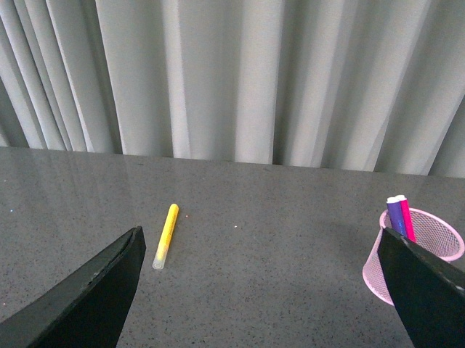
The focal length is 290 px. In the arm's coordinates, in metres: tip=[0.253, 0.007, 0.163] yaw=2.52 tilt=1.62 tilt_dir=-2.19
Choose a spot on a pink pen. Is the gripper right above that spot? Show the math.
Pink pen: at (404, 203)
Spot straight below the gripper: below the image
Gap right in the image: about 0.194 m
Gap up in the image: about 0.202 m
Image right, in the arm's axes = (cos(yaw), sin(yaw)) = (cos(2.52), sin(2.52)) = (-0.813, 0.582)
Image up, in the arm's axes = (-sin(yaw), cos(yaw)) = (-0.582, -0.813)
Move = gap right * image right + gap up * image up = 0.194 * (-0.813, 0.582) + 0.202 * (-0.582, -0.813) = (-0.275, -0.051) m
Target = tip + move = (0.253, 0.007) + (-0.275, -0.051) = (-0.022, -0.044) m
Distance to move = sqrt((-0.275)^2 + (-0.051)^2) = 0.280 m
Lined up (within 0.02 m)? 0.280 >= 0.02, so no
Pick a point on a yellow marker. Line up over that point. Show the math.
Yellow marker: at (160, 257)
Spot straight below the gripper: below the image
Gap right in the image: about -0.103 m
Gap up in the image: about 0.234 m
Image right, in the arm's axes = (cos(yaw), sin(yaw)) = (cos(2.52), sin(2.52)) = (-0.813, 0.582)
Image up, in the arm's axes = (-sin(yaw), cos(yaw)) = (-0.582, -0.813)
Move = gap right * image right + gap up * image up = -0.103 * (-0.813, 0.582) + 0.234 * (-0.582, -0.813) = (-0.052, -0.250) m
Target = tip + move = (0.253, 0.007) + (-0.052, -0.250) = (0.201, -0.243) m
Distance to move = sqrt((-0.052)^2 + (-0.250)^2) = 0.255 m
Already lined up (within 0.02 m)? 0.255 >= 0.02, so no
